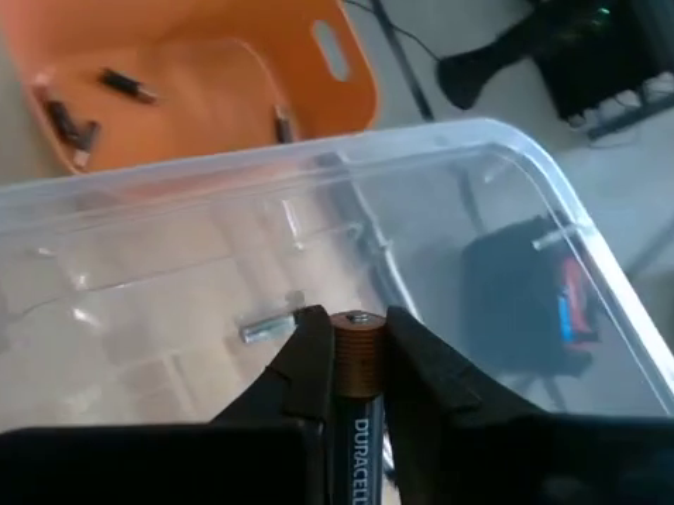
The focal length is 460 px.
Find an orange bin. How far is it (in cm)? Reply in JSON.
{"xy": [237, 55], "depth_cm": 49.5}
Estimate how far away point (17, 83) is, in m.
0.391
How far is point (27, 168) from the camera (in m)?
0.379
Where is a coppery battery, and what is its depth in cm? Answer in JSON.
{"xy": [127, 86], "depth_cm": 43.2}
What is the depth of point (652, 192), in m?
2.841
